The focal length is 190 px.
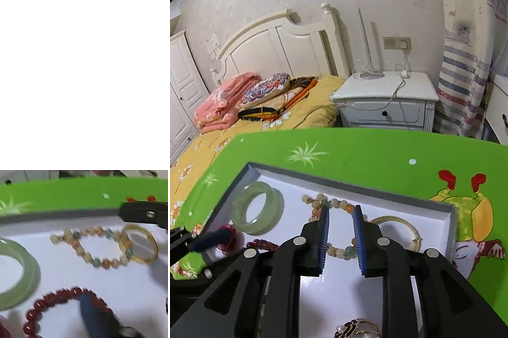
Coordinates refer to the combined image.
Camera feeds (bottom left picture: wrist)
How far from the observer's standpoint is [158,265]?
9.08 inches

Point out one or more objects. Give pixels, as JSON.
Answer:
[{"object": "dark red bead bracelet", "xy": [58, 326]}]

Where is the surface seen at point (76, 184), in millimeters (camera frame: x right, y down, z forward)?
(-10, -124, 323)

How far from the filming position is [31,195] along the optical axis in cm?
27.5

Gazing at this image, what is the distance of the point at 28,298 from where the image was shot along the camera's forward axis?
16.6 centimetres

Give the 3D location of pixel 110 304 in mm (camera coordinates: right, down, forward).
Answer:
(28, 50, 183)

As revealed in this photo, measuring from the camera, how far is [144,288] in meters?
0.204

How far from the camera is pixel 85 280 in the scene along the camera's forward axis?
7.65 inches

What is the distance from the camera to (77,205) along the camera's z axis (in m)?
0.280

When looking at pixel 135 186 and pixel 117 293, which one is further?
pixel 135 186

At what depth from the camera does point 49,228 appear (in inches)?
8.72

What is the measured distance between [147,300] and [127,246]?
0.069 m

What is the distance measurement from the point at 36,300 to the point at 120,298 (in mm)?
85

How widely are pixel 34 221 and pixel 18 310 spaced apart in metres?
0.104

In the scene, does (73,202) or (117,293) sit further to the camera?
(73,202)

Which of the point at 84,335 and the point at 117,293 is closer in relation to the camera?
the point at 84,335

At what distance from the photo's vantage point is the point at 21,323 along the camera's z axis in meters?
0.150

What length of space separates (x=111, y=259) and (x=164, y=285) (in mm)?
75
